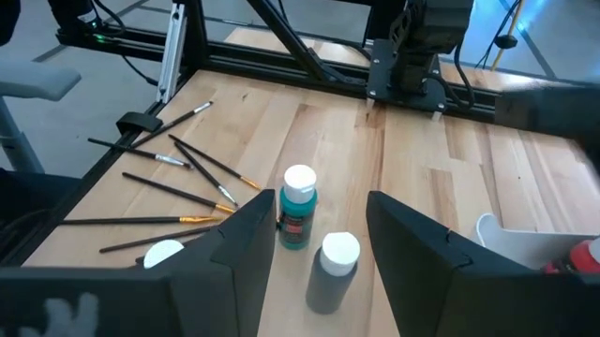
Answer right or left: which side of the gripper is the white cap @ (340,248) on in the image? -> Right
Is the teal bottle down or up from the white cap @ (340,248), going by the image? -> Up
